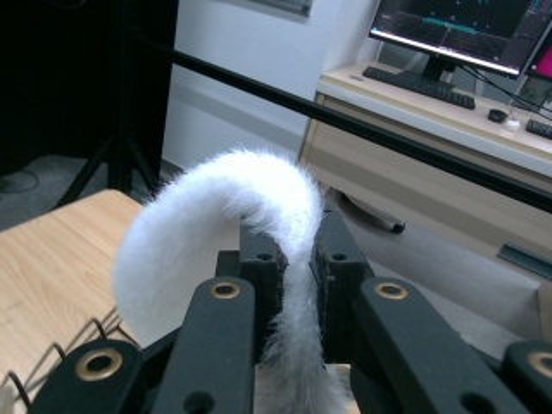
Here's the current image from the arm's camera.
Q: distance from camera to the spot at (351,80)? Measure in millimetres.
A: 1369 mm
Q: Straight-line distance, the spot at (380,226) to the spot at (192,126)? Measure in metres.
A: 1.077 m
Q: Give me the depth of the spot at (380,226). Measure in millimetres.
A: 1977 mm
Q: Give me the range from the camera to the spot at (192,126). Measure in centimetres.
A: 177.2 cm
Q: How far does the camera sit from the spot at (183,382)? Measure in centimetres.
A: 4.9 cm
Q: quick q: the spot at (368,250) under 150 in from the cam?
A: yes
